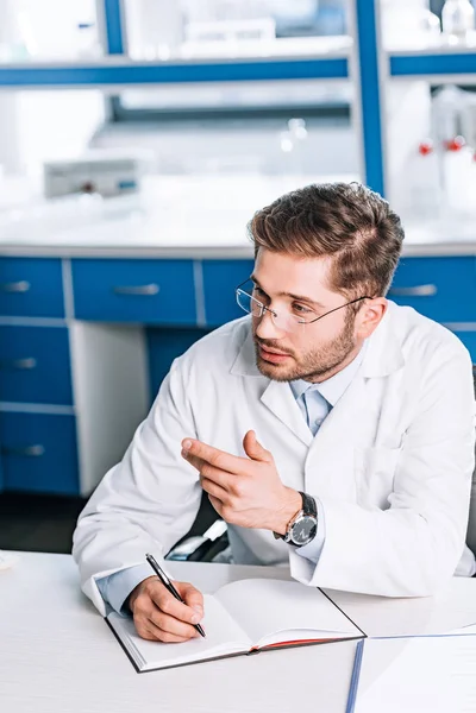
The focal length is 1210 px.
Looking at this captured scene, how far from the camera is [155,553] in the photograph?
5.64 ft

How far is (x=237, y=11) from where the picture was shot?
12.1ft

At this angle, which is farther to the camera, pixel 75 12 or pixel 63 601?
pixel 75 12

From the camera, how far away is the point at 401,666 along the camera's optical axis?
1.40m

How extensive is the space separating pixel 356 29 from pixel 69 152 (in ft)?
5.17

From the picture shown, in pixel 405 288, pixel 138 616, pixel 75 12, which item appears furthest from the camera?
pixel 75 12

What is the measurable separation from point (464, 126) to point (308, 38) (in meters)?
0.54

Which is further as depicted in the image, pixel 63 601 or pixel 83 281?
pixel 83 281

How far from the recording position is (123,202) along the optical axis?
4.04 metres

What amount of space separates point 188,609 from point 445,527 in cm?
40

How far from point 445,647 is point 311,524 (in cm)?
23

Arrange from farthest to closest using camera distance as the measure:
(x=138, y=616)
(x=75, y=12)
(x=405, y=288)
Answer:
(x=75, y=12) > (x=405, y=288) > (x=138, y=616)

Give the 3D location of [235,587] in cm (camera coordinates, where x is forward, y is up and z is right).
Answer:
(161, -31, 0)

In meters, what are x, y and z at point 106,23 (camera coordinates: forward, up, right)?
(3.62, 1.00, -0.39)

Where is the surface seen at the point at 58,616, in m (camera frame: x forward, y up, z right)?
(1.60, -0.34, -0.24)

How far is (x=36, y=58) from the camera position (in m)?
3.81

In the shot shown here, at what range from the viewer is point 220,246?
10.9 feet

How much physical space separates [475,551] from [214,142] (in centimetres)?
268

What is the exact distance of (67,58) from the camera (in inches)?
147

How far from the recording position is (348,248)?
174 cm

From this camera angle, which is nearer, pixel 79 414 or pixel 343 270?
pixel 343 270

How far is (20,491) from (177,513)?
6.75ft

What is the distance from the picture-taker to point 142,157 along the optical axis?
13.4 ft
